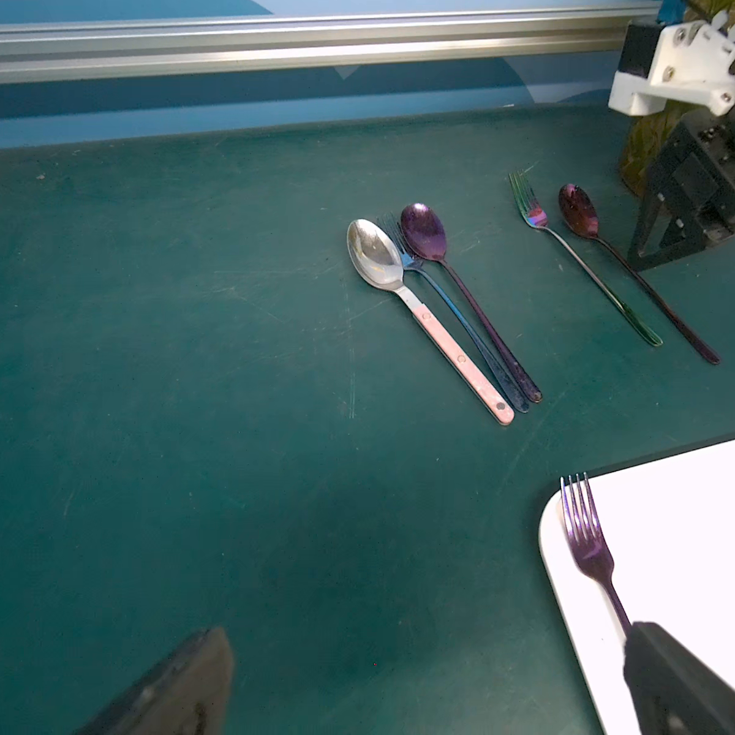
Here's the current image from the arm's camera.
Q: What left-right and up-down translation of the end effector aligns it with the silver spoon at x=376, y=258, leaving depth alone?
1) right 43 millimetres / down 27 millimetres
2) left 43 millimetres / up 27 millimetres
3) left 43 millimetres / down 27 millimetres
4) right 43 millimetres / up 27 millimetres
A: 2
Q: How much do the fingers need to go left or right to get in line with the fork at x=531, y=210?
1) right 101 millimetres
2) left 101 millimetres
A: 1
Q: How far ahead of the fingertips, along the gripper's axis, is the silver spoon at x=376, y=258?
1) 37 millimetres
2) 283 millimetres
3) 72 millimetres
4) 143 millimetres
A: 2
